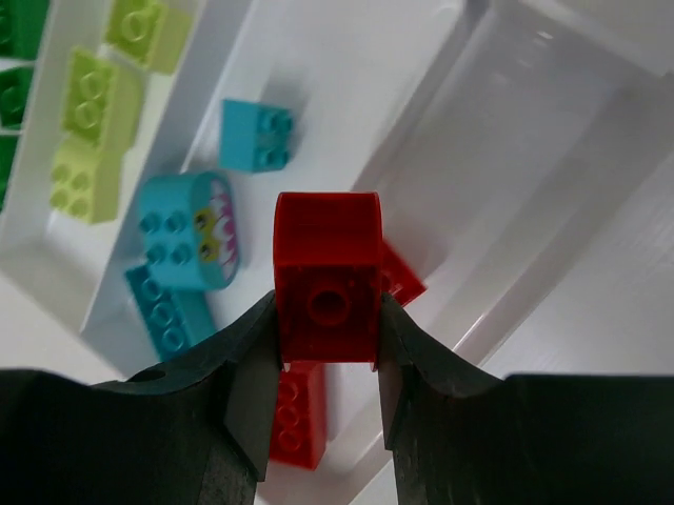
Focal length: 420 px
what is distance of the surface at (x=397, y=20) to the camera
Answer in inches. It's roughly 7.3 inches from the lens.
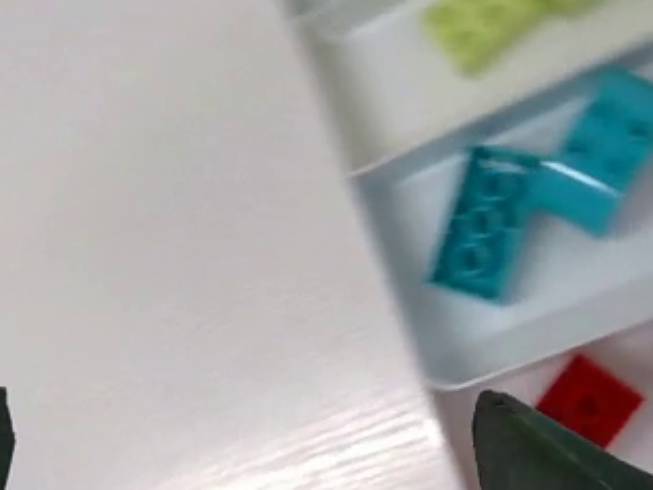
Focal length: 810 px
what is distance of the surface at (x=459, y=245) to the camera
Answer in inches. It's roughly 13.7 inches from the lens.
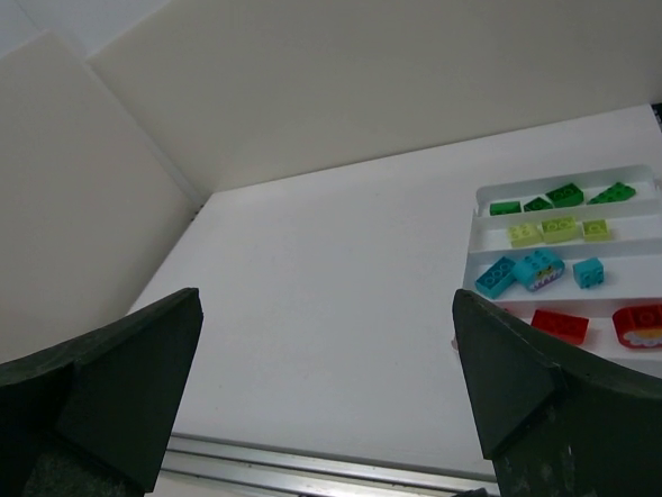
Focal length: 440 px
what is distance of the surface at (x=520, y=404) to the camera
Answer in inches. It's roughly 3.6 inches from the lens.
